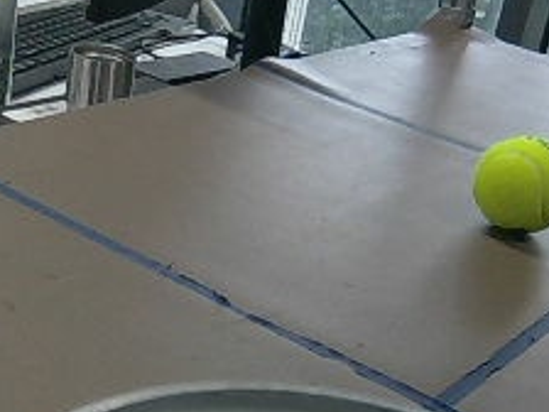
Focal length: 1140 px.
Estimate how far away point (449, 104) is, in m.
1.050
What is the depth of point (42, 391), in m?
0.524
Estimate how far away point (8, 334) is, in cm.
56.5
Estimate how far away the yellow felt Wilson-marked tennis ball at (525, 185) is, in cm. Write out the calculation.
True size ≈ 6.4 cm
Endpoints: (525, 136), (525, 231)
Apparent size = 231 - 136 = 95 px
Distance from the camera = focal length × true size / apparent size = 1140 × 6.4 / 95 = 76.8 cm
